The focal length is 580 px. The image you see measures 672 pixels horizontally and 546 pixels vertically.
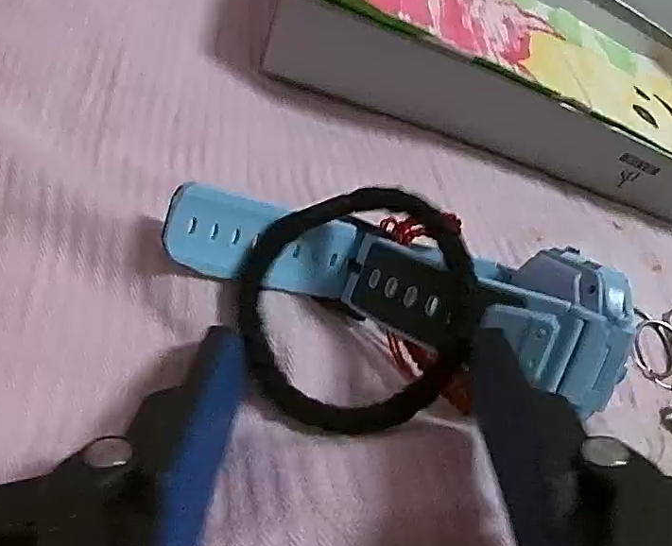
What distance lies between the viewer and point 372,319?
13.4 cm

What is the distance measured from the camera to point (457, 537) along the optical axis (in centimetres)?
10.2

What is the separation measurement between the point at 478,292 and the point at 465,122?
0.381 ft

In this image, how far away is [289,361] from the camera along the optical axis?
4.99 inches

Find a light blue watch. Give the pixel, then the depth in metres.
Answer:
(574, 320), 0.119 metres

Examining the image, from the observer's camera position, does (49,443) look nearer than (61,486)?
No

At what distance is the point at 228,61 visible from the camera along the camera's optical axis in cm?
20.0

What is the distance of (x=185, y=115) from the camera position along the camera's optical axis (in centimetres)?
17.3

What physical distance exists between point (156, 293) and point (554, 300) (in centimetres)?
8.7

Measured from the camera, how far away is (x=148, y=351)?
0.378 ft

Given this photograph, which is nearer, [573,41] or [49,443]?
[49,443]

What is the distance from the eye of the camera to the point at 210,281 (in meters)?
0.132

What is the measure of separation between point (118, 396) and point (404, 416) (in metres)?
0.056

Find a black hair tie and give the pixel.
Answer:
[272,371]

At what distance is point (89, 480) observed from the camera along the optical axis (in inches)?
2.85

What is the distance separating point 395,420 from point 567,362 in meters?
0.041

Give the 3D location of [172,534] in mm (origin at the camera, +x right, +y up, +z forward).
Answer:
(-21, -35, 70)

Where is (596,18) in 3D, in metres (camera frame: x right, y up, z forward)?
(0.218, 0.207, 0.415)

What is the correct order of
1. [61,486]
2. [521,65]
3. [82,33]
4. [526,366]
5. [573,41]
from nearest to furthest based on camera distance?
[61,486] → [526,366] → [82,33] → [521,65] → [573,41]
